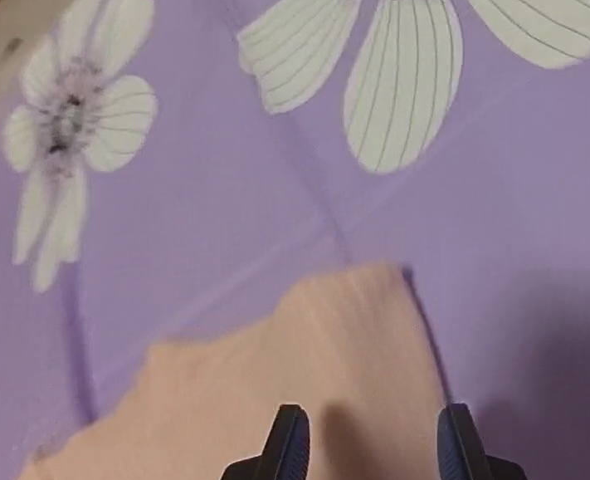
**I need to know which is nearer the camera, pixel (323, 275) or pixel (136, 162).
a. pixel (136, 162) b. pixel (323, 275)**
b. pixel (323, 275)

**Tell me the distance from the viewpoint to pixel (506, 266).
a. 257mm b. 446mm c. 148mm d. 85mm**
c. 148mm

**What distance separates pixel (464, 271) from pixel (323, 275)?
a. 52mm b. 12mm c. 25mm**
a. 52mm

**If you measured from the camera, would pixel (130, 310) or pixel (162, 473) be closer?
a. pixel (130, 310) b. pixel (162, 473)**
b. pixel (162, 473)

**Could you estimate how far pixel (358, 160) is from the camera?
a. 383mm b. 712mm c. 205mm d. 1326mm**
c. 205mm

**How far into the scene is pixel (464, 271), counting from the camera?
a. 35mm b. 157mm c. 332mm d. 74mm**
b. 157mm

